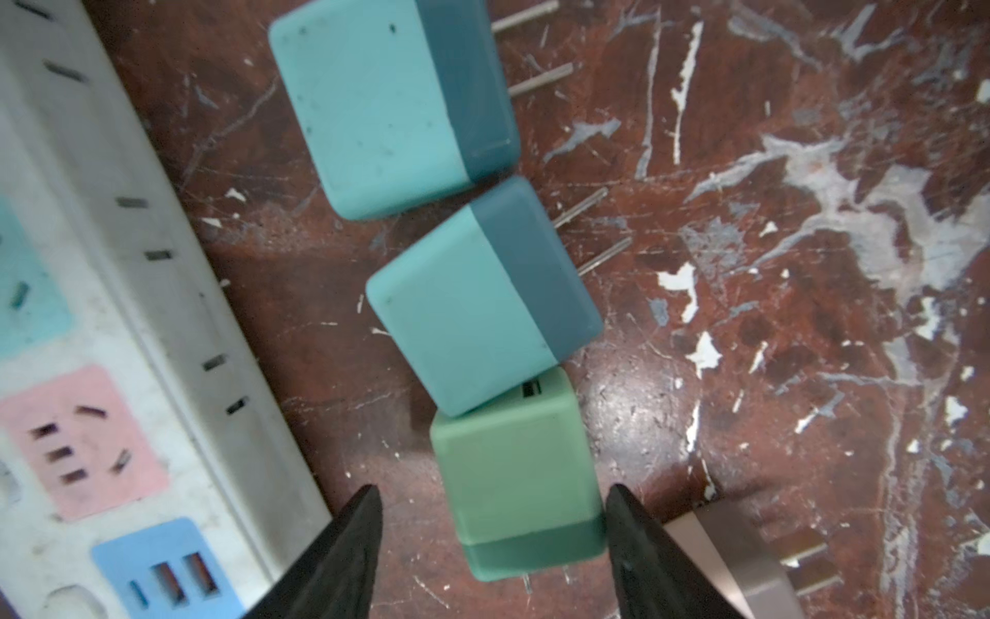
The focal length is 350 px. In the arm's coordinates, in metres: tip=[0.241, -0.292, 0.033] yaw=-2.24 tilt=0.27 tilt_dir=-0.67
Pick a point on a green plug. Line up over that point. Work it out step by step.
Green plug: at (514, 471)
Spot straight below the gripper: (493, 503)
Error right in the image ≈ 0.006 m
Error up in the image ≈ 0.011 m
Image right, in the arm's axes = (cos(yaw), sin(yaw)) = (cos(-2.24), sin(-2.24)) = (-0.620, -0.784)
Image up, in the arm's axes = (-sin(yaw), cos(yaw)) = (0.784, -0.620)
Move = error right × image right + error up × image up = 0.006 × (-0.620, -0.784) + 0.011 × (0.784, -0.620) = (0.005, -0.012) m
Goal = tip + move = (0.241, -0.292) + (0.005, -0.012) = (0.246, -0.304) m
Distance to move = √(0.005² + (-0.012)²) = 0.013 m
Already lined up (within 0.02 m)? 0.013 < 0.02, so yes
